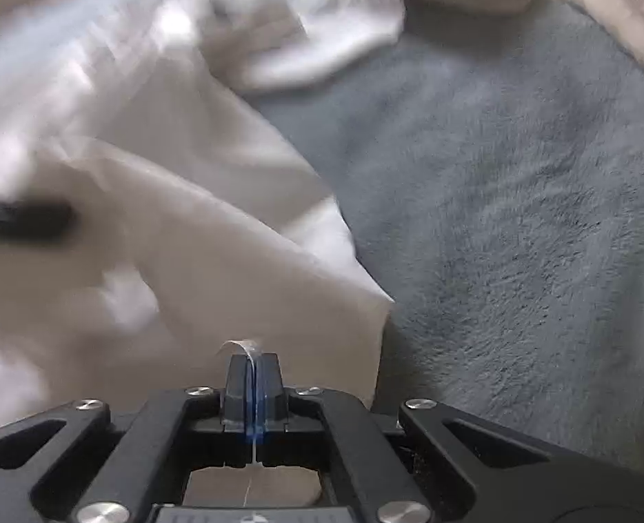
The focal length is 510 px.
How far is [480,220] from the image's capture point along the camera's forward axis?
220 mm

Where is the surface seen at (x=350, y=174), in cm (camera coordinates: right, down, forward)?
(1.5, -4.4, 26.1)

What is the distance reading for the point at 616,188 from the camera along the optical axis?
8.25 inches

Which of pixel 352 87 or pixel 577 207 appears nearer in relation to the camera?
pixel 577 207

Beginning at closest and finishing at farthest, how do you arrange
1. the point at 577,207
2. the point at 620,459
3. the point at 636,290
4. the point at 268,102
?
the point at 620,459 → the point at 636,290 → the point at 577,207 → the point at 268,102

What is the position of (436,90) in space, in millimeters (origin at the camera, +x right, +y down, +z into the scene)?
(70, -100, 289)

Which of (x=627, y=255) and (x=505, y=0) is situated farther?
(x=505, y=0)

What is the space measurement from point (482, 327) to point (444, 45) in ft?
0.713

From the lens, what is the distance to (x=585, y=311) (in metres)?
0.178

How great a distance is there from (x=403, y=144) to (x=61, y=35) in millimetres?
610

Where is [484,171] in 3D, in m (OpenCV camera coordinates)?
(0.079, -0.043, 0.239)

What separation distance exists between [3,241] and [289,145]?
163mm

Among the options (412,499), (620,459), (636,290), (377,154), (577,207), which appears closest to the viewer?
(412,499)

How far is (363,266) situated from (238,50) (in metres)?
0.229

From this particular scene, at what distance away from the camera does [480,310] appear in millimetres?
192

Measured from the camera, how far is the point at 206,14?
0.415 metres

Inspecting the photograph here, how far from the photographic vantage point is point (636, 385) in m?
0.154

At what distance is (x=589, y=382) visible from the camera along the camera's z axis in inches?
6.34

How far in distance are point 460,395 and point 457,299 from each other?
0.135 feet

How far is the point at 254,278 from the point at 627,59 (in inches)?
10.80

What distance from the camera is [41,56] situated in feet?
1.913

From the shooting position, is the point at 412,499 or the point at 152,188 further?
the point at 152,188

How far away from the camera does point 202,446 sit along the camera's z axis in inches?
3.74
